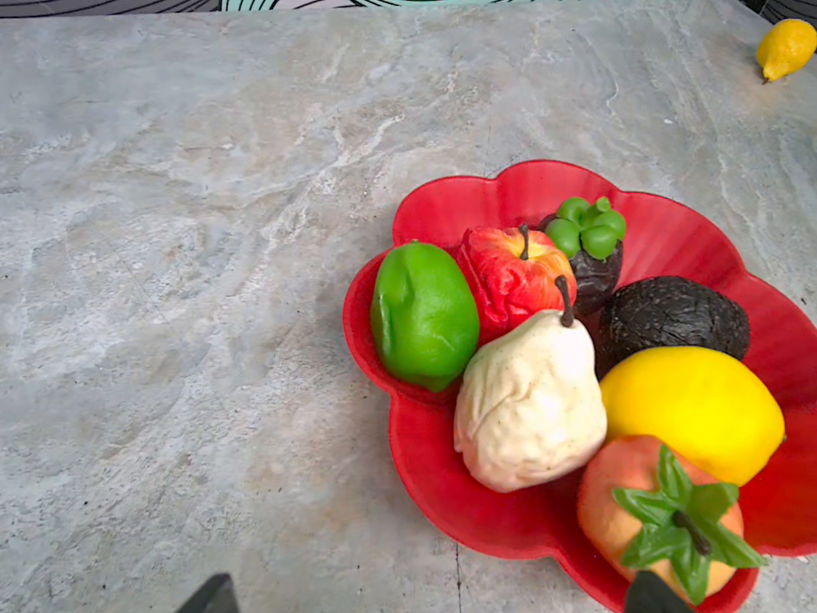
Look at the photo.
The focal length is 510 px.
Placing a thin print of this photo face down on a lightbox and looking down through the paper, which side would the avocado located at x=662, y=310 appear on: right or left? left
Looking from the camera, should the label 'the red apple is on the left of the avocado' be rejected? no
